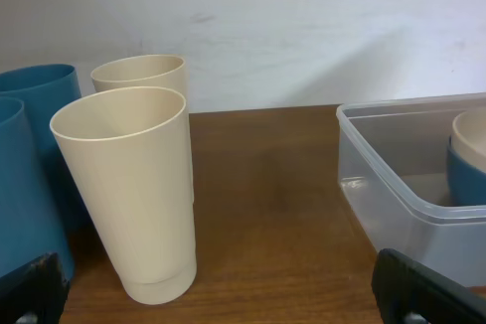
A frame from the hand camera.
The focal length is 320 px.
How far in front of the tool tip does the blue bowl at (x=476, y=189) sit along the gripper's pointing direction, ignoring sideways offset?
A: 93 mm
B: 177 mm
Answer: B
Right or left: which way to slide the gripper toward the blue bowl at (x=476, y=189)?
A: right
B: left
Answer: A
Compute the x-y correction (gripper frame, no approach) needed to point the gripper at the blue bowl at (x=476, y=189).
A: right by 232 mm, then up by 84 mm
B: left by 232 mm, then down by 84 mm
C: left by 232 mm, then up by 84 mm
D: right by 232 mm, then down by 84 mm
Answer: D
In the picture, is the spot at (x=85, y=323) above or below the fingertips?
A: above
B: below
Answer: B
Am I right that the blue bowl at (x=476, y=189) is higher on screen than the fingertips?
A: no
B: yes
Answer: B
